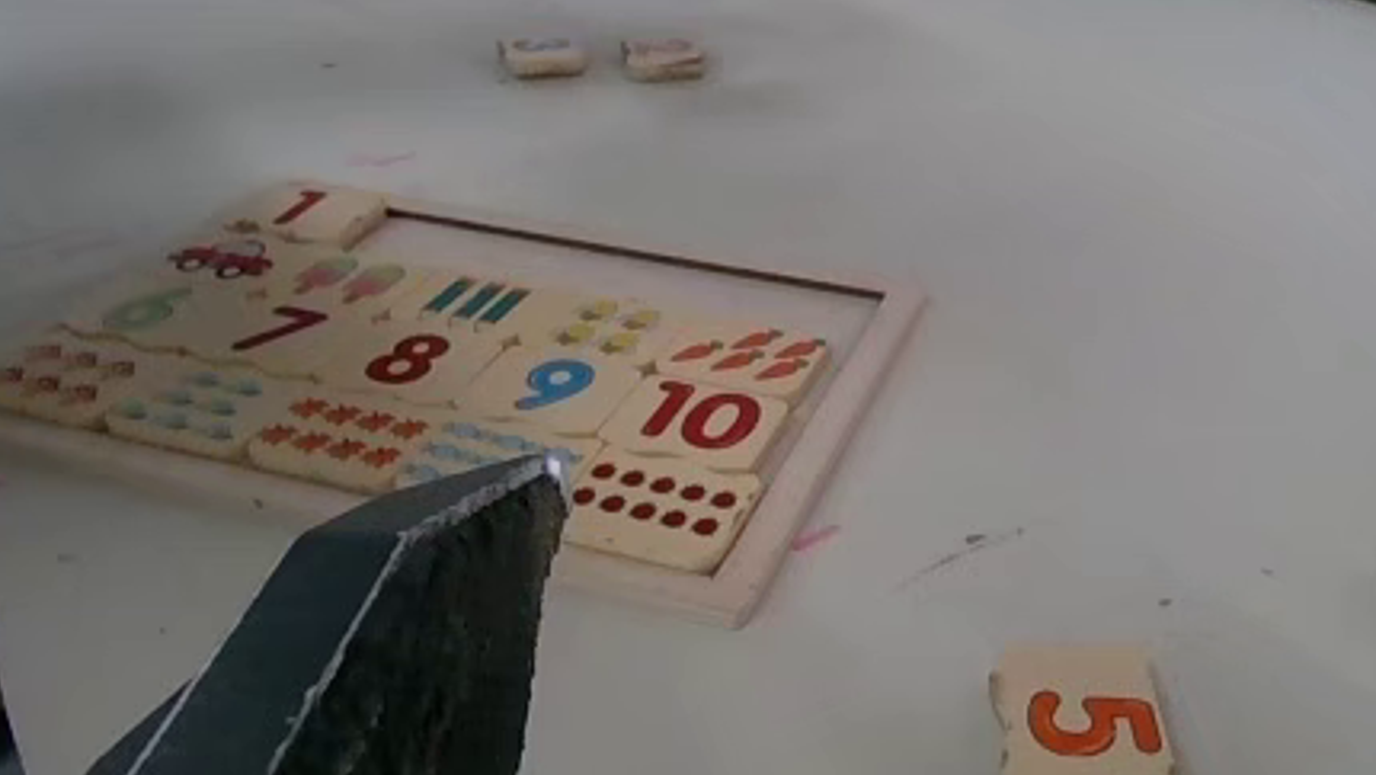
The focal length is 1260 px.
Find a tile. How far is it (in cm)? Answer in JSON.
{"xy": [1080, 709], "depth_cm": 20.7}
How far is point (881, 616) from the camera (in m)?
0.232
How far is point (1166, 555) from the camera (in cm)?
24.6
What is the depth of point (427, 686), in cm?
7.5
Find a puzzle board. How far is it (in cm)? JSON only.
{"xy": [334, 344], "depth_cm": 29.5}
